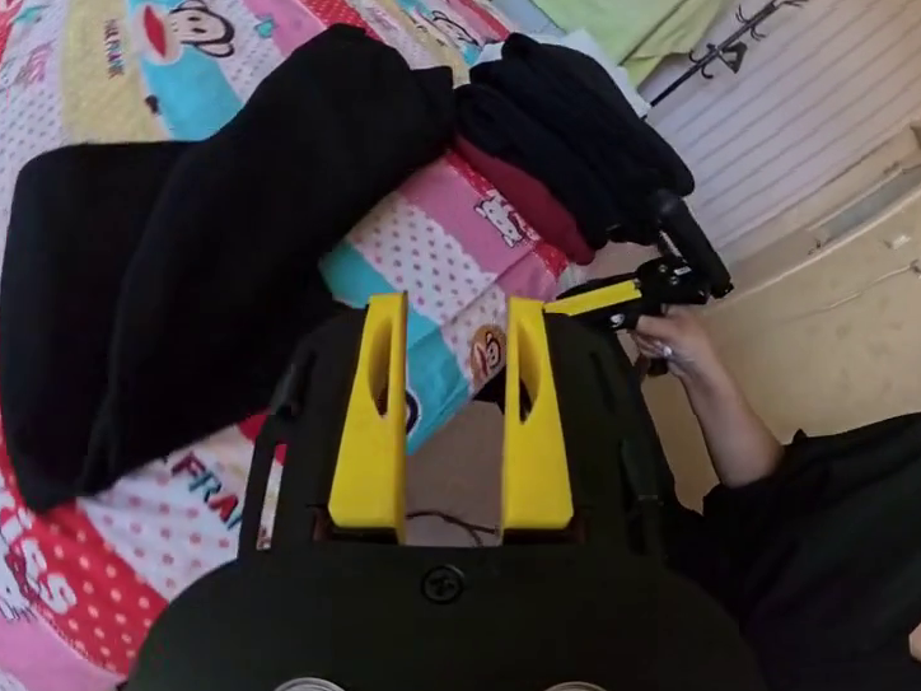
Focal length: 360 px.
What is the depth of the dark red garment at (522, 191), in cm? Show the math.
Actual size ≈ 25.6 cm
Endpoints: (485, 153), (590, 260)
Apparent size = sqrt((590 - 485)^2 + (260 - 153)^2) = 150 px
Distance = focal length * actual size / apparent size = 360 * 25.6 / 150 = 61.4 cm
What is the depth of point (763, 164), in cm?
180.9
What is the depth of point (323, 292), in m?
0.341
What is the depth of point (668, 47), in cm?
159.8
